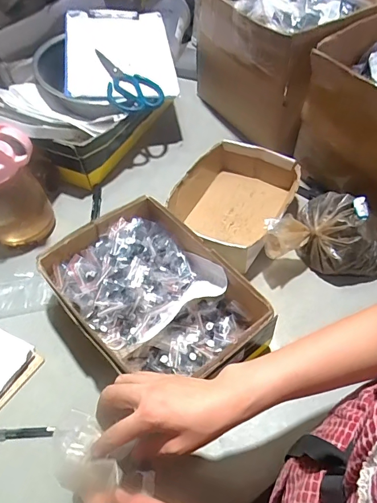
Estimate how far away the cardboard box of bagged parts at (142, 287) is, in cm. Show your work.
Endpoints: (80, 227), (214, 375)
True span ~ 29.4 cm
Span in pixels = sqrt((214 - 80)**2 + (375 - 227)**2) = 200 px
Focal length ~ 390 px
Distance from the camera = focal length * true span / span in pixels = 390 * 29.4 / 200 = 57.3 cm
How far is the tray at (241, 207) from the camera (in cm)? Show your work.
Endpoints: (294, 159), (228, 263)
True span ~ 22.4 cm
Span in pixels = sqrt((294 - 228)**2 + (263 - 159)**2) = 123 px
Distance from the camera = focal length * true span / span in pixels = 390 * 22.4 / 123 = 71.0 cm
